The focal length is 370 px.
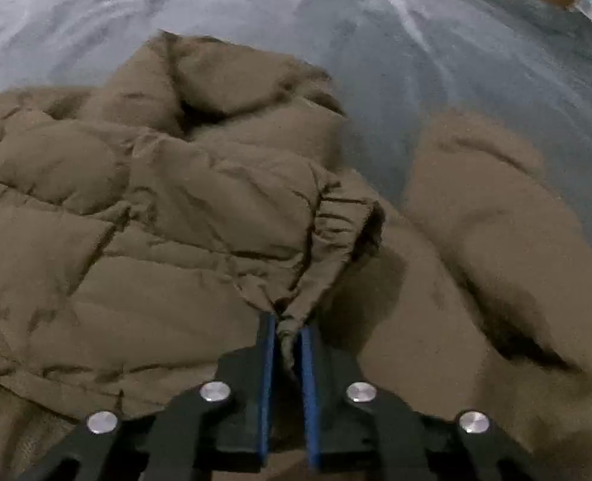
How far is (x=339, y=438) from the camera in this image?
0.229 feet

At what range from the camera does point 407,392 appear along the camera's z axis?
0.16 meters

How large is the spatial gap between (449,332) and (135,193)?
176 mm

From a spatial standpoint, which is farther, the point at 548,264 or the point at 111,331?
the point at 548,264

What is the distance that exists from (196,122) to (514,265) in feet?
0.82

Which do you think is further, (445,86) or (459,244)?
(445,86)

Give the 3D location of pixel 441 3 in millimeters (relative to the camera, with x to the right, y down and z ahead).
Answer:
(374, -593, 741)

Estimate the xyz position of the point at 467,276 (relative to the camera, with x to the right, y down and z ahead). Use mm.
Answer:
(109, 23, 217)

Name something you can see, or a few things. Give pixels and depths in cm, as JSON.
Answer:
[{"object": "brown quilted puffer jacket", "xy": [93, 239], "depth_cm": 15.2}]

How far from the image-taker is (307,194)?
161mm

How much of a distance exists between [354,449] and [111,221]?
0.479 ft

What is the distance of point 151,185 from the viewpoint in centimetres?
16.6

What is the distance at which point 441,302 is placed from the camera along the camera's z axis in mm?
191

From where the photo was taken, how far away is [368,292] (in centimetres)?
18.1

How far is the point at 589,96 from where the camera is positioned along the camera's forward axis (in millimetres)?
634

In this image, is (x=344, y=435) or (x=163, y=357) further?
(x=163, y=357)

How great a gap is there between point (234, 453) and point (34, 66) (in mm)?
474

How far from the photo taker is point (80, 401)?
12.2cm
